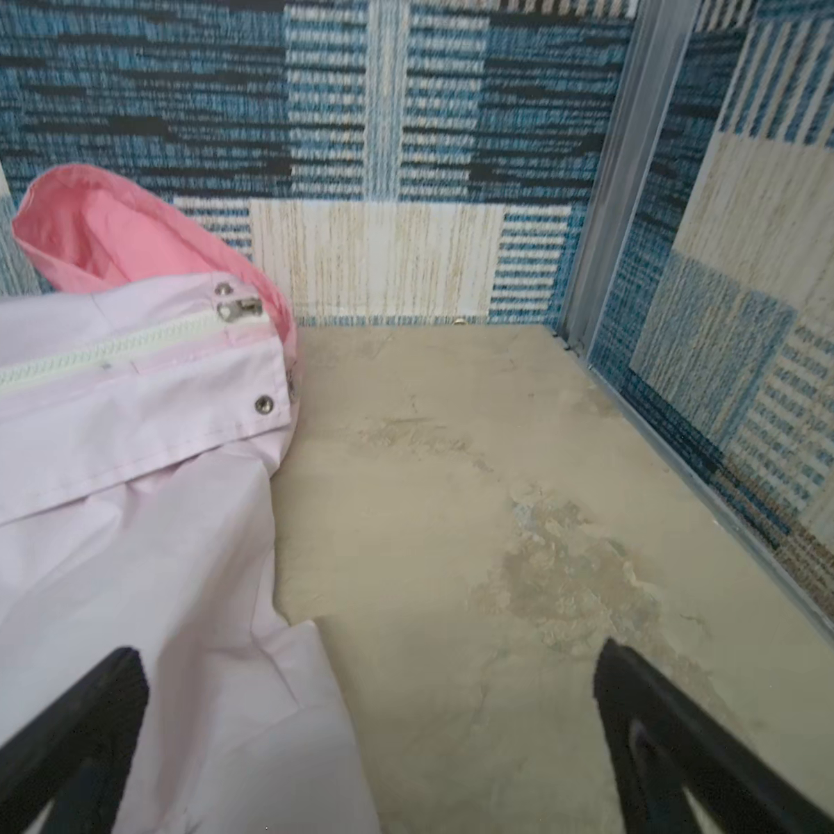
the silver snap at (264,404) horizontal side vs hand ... left
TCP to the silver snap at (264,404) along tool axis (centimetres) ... 18.2
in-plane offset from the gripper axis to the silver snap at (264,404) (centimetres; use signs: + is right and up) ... (-5.9, -3.0)
